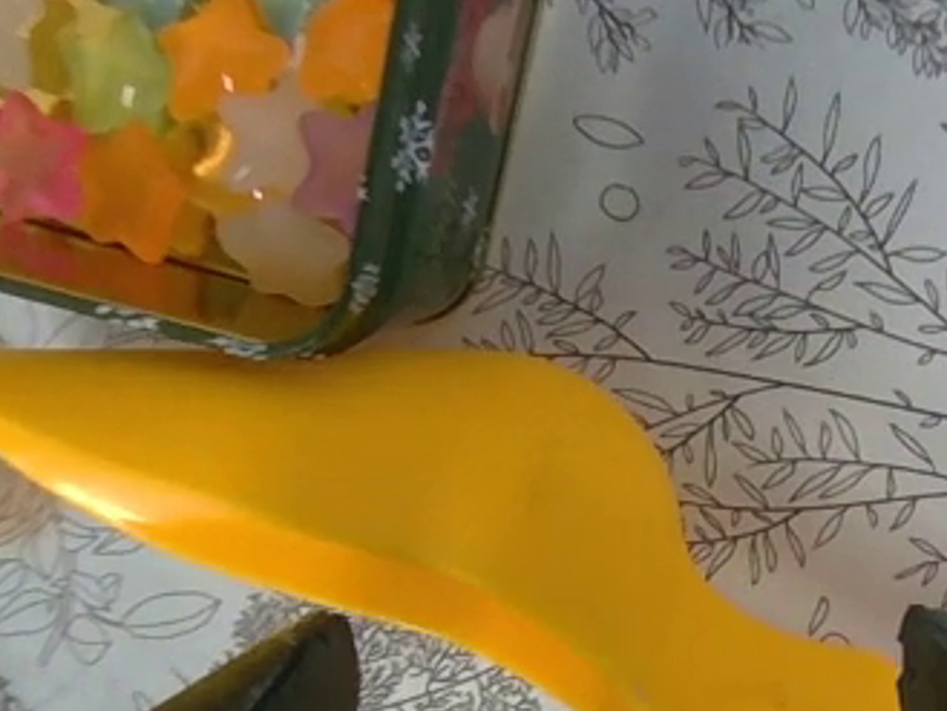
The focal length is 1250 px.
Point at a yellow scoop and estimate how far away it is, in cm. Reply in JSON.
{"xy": [427, 487], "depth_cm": 15.9}
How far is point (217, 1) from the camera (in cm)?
19.6
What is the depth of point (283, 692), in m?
0.118
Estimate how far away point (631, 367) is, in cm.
20.7
